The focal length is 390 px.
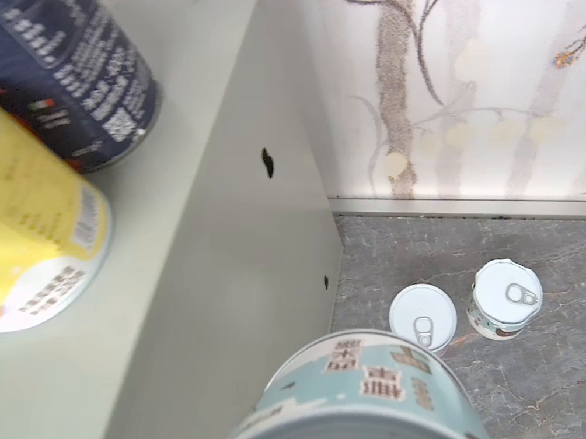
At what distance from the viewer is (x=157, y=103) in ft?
0.768

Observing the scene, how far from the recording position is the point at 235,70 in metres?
0.241

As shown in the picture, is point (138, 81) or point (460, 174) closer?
point (138, 81)

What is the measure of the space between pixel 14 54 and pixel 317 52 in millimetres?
312

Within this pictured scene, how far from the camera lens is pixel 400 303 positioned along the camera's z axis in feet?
1.432

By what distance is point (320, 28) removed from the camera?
0.410m

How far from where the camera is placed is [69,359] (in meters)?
0.176

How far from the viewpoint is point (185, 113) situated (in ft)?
0.752

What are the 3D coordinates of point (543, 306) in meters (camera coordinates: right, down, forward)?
(0.313, 0.102, 0.444)

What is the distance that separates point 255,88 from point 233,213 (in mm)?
79

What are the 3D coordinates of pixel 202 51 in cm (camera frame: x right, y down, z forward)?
(-5.0, -9.1, 25.1)

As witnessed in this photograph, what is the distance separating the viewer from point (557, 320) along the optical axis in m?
0.432

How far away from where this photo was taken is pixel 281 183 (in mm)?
319

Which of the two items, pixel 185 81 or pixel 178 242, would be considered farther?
pixel 185 81

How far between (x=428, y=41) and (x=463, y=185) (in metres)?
0.225

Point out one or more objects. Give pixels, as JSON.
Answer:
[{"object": "pale-blue can", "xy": [363, 398]}]

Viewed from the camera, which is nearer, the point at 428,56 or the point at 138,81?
the point at 138,81

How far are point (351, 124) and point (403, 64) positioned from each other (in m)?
0.103
